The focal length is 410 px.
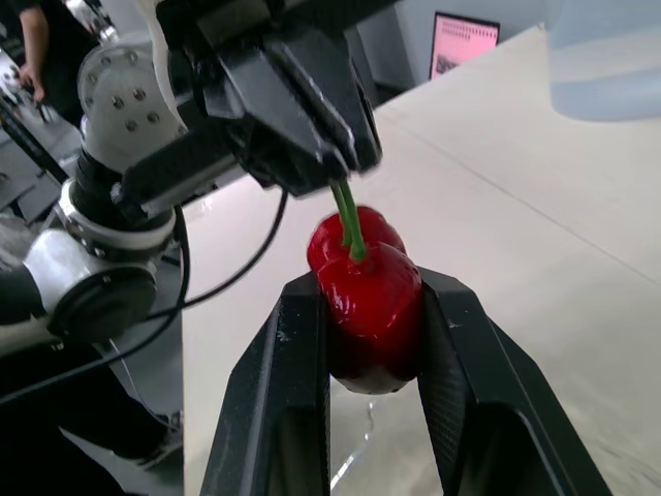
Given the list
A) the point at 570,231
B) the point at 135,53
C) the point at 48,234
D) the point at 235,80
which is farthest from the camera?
the point at 570,231

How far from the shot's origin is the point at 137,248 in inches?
9.71

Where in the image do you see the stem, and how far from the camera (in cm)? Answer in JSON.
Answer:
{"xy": [349, 220], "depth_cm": 7.8}

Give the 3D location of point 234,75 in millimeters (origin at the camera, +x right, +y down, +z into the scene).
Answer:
(-19, -35, 82)

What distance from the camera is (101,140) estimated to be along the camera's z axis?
0.643 ft

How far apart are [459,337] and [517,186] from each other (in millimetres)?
407

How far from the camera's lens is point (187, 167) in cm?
11.0

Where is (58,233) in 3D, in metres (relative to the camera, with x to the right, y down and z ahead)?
(-0.166, -0.010, 0.247)

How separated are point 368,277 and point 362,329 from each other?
0.033ft

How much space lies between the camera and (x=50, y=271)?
9.46 inches

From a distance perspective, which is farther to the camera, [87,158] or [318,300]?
[87,158]

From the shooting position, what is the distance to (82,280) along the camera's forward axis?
0.772ft

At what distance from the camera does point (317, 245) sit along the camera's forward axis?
86 millimetres

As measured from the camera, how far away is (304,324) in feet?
0.219

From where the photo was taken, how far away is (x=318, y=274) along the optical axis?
82mm

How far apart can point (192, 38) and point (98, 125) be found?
123 mm

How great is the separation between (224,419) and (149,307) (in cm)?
25.0

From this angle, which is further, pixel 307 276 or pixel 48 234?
pixel 48 234
